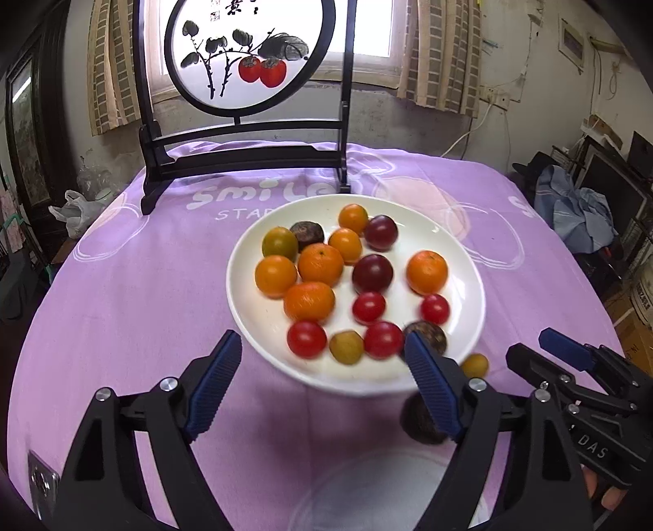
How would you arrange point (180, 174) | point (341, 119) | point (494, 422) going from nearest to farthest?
point (494, 422) → point (341, 119) → point (180, 174)

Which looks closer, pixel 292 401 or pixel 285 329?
pixel 292 401

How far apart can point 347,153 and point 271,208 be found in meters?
0.25

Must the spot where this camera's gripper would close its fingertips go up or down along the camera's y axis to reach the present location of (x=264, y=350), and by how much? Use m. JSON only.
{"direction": "down", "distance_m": 0.022}

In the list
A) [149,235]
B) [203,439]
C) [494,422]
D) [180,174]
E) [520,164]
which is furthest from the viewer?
[520,164]

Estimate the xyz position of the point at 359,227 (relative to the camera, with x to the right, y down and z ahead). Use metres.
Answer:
(0.042, -0.048, 0.287)

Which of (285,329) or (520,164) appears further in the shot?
(520,164)

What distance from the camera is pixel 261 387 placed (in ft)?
0.59

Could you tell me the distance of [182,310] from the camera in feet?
0.73

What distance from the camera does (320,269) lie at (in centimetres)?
22.7

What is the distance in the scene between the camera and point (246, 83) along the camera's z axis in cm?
28.2

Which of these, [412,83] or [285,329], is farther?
[412,83]

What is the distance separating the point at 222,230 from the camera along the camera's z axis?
30.4cm

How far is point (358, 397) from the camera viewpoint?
0.18 m

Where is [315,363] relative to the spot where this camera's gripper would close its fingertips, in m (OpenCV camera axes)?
(-0.006, 0.040, 0.056)

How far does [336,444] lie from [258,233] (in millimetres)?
219

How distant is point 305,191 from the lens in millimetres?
374

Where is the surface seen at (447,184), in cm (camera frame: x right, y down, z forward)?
(23.3, -15.6, 40.8)

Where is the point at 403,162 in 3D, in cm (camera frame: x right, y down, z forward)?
(16.4, -21.5, 45.7)

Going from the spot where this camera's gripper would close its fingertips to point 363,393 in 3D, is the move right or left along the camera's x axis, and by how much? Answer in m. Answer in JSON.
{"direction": "right", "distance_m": 0.027}

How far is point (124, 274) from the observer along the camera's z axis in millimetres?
244

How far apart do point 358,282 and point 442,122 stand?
102.1cm

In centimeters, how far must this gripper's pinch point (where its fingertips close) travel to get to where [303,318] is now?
6.4

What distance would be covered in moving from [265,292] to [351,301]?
0.08m

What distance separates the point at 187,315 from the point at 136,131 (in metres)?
1.12

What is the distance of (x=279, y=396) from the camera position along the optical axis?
176 mm

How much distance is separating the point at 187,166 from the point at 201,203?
10.0 centimetres
